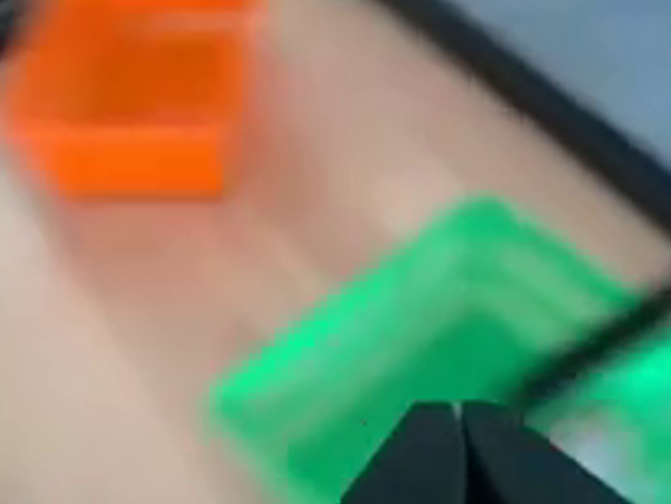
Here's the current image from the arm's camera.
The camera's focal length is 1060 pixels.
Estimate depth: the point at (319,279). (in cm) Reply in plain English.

Along the camera's viewing axis, the point at (319,279) is 50.0 cm out.

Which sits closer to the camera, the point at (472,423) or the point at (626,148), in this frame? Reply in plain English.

Checking the point at (472,423) against the point at (626,148), the one with less depth is the point at (472,423).

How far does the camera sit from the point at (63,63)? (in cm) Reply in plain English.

The point at (63,63) appears at a camera distance of 56.1 cm.

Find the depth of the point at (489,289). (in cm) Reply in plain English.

The camera is separated from the point at (489,289) by 46.9 cm.

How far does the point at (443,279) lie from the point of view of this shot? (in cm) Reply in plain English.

The point at (443,279) sits 45.9 cm from the camera.

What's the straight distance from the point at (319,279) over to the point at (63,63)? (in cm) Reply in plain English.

The 3D distance between the point at (319,279) and the point at (63,63) comes to 18.4 cm.

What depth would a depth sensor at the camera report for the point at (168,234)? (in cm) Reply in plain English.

The distance from the camera to the point at (168,234) is 52.6 cm.

